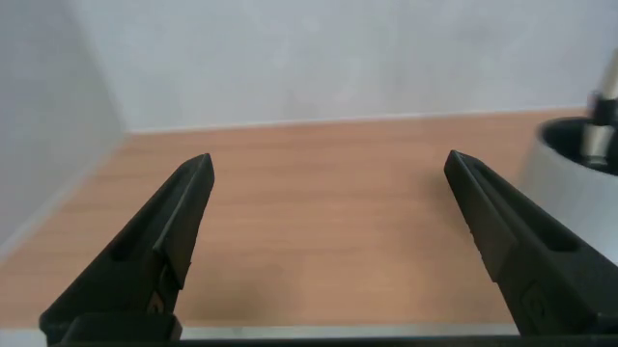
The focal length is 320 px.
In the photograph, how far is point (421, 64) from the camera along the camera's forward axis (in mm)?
774

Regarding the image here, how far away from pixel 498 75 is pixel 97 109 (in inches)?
40.13

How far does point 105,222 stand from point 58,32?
1.417 ft

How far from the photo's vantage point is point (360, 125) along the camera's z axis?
0.829 metres

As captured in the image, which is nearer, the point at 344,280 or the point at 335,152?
the point at 344,280

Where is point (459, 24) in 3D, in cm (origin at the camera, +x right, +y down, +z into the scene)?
(35.4, -35.7, 72.1)

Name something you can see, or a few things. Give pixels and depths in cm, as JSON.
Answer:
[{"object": "holder", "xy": [570, 173], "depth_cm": 32.8}]

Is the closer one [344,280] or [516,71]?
[344,280]

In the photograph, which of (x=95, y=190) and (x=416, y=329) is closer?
(x=416, y=329)

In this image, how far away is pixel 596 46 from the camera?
74.9 cm

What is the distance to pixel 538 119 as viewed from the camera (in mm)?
802

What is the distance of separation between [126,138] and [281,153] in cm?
46.1

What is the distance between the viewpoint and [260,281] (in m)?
0.459

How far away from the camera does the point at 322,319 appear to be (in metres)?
0.406

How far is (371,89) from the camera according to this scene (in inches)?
32.03

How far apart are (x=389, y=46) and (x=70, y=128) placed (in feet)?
2.496

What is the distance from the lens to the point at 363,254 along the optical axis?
0.484 m

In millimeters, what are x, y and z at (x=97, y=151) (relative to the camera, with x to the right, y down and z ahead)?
(-527, -64, 777)
